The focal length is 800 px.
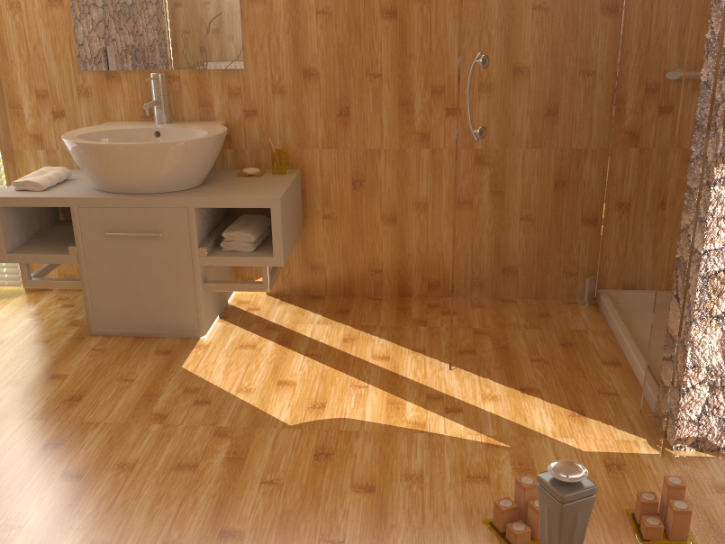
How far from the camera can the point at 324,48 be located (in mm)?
3229

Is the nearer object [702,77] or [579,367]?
[702,77]

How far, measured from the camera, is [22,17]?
10.8 feet

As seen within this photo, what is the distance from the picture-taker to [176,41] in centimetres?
326

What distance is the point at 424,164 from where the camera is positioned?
11.0 ft

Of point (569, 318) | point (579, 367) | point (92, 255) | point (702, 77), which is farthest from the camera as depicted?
point (569, 318)

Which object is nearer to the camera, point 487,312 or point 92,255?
point 487,312

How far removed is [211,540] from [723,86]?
1.68m

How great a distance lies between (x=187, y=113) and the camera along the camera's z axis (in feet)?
11.0

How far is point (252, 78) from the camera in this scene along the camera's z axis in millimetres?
3289

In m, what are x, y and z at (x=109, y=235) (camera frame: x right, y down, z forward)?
(-0.96, -0.14, 3.01)

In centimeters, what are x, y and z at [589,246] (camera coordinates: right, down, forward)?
(93, -10, 331)

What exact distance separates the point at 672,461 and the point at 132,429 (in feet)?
5.32

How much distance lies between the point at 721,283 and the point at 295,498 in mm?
1268

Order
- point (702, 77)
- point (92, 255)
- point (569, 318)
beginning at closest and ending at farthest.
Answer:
point (702, 77), point (92, 255), point (569, 318)

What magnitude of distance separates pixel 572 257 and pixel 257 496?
170cm

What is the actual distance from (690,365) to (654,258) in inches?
50.2

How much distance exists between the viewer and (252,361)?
116 inches

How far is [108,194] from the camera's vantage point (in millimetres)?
3032

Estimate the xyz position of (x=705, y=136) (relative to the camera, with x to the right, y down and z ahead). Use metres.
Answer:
(0.85, -0.34, 2.02)

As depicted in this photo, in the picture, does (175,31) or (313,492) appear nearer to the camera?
(313,492)

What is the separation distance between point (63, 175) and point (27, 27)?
64 cm

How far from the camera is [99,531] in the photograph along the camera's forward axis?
2002mm
